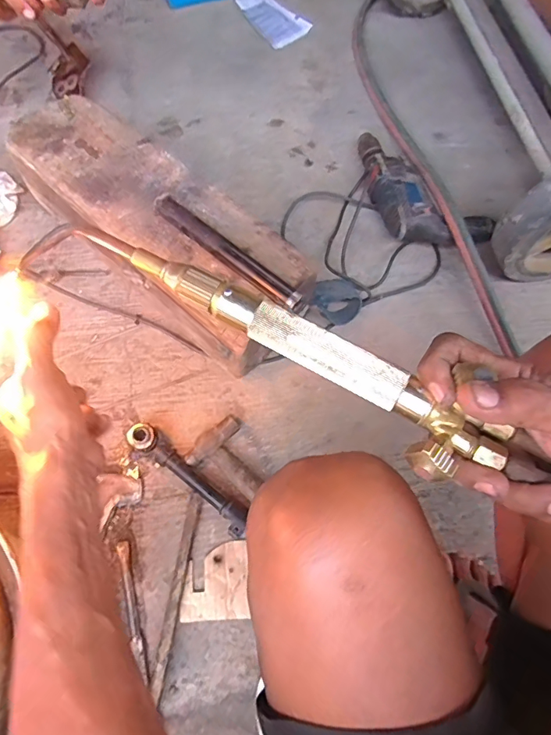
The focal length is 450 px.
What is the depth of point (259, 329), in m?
0.275
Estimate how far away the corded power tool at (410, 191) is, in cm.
79.5
